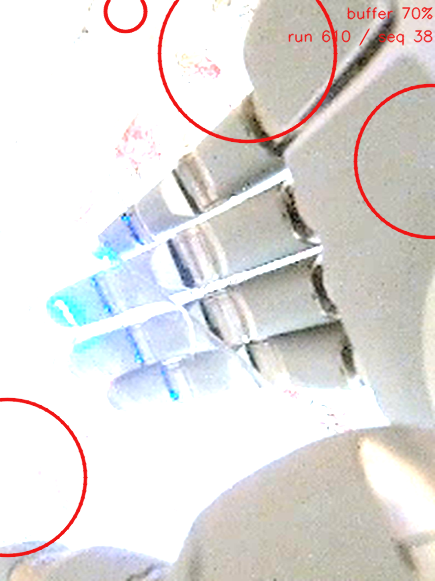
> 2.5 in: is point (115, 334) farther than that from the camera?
Yes
